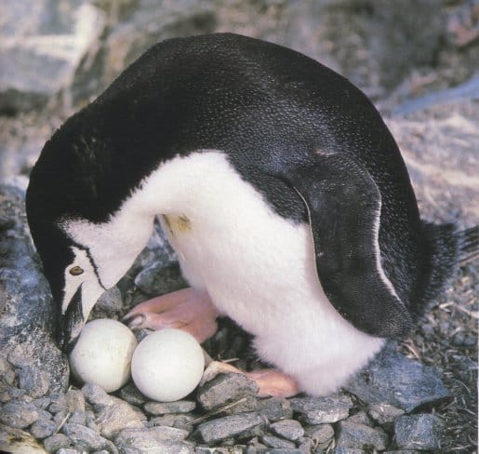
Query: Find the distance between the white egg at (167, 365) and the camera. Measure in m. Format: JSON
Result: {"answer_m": 1.052}
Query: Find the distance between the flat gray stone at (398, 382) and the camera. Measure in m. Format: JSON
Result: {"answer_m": 1.118}
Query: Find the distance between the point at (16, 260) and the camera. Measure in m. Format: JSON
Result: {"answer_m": 1.134}
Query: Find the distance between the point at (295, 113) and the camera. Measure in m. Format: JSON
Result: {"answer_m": 1.036}
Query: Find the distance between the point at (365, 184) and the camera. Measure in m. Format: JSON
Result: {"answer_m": 1.026}
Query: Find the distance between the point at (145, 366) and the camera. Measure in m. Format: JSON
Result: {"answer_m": 1.050}
